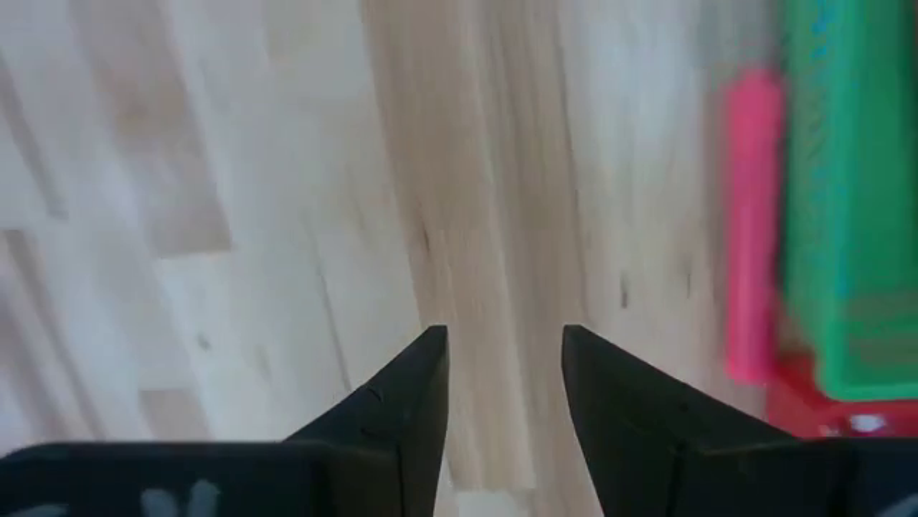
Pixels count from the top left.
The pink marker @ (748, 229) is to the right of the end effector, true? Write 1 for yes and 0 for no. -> 1
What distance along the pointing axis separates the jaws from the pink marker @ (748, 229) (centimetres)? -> 7.1 centimetres.
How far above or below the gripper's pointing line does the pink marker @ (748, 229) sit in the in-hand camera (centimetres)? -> 0.6 centimetres up.
